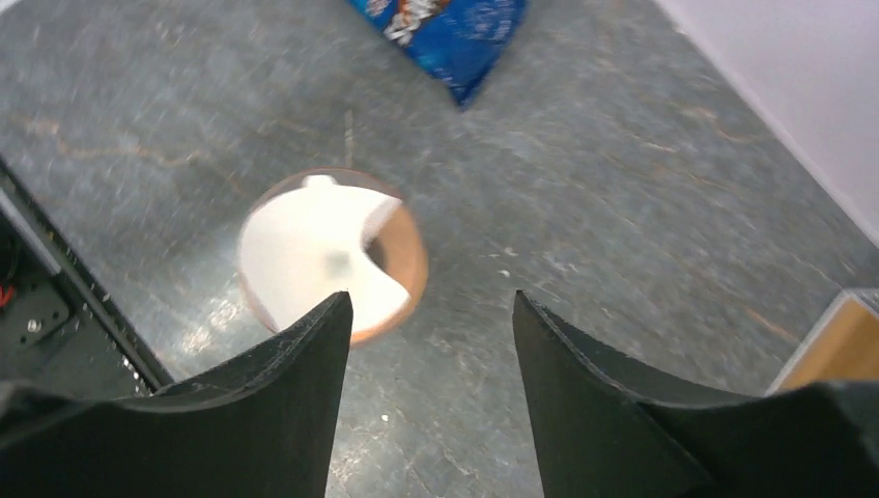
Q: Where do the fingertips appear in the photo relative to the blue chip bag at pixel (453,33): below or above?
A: Below
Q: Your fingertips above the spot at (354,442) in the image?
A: Yes
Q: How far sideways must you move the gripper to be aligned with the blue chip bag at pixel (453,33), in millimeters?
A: Right by 23 mm
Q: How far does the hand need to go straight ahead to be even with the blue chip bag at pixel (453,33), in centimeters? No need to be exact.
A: 42 cm
